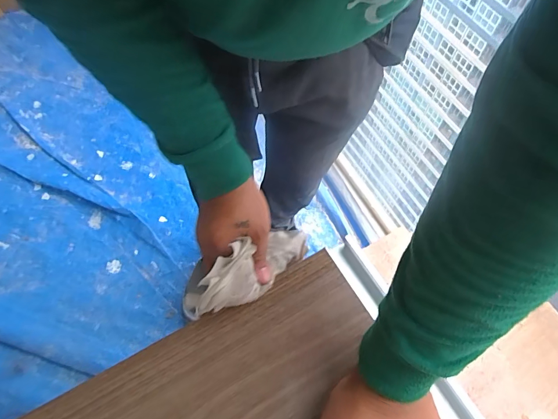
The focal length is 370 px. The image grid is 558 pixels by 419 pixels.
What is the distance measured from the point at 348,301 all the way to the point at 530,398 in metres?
0.21

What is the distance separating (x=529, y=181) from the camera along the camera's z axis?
0.18 m

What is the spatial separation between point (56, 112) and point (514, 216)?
149.8 centimetres

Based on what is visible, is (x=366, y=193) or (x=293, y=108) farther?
(x=366, y=193)

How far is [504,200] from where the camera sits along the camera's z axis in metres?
0.20

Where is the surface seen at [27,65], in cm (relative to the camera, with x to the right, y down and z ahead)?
(-93.6, -53.7, 141.7)

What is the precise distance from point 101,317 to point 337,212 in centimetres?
73.2

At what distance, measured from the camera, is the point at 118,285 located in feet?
3.54

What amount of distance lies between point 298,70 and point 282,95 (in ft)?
0.15

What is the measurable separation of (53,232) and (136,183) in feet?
0.91

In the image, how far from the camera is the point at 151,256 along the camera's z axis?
1.11 m

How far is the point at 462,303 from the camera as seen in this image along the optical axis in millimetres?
236

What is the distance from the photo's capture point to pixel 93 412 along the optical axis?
0.36m

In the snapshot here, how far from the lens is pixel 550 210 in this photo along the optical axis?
180 millimetres

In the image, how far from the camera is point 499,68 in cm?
20.3

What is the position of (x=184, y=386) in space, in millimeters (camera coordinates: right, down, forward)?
(-89, 169, 364)

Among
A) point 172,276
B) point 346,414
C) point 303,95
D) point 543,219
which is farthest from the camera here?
point 172,276

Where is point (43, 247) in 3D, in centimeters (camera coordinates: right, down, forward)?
(-69.3, 11.2, 113.3)

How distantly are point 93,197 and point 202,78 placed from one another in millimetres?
974

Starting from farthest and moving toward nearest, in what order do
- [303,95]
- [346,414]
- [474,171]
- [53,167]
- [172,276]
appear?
[53,167] → [172,276] → [303,95] → [346,414] → [474,171]

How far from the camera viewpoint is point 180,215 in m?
1.17

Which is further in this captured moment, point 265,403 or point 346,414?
point 265,403

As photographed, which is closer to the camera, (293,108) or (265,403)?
(265,403)
